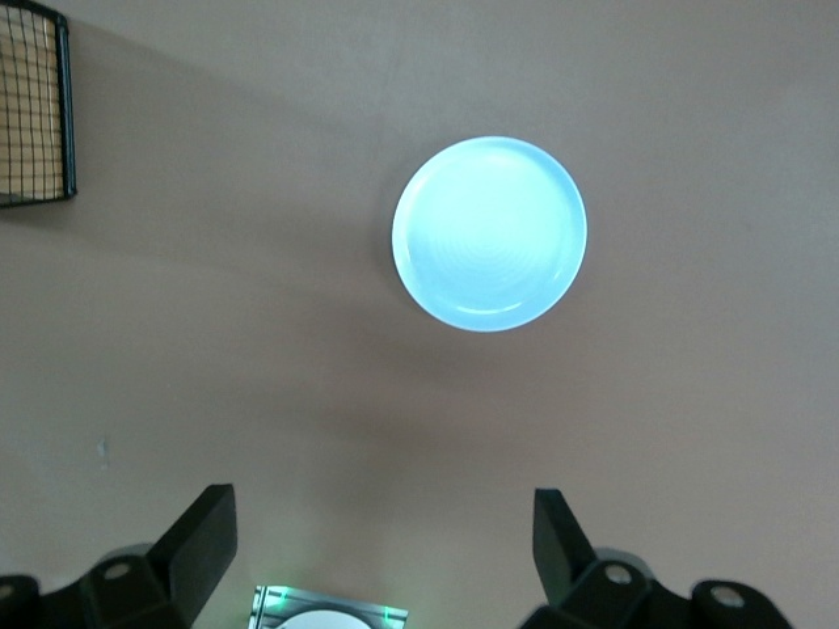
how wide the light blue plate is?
around 18.6 centimetres
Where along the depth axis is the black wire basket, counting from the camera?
around 43.4 centimetres
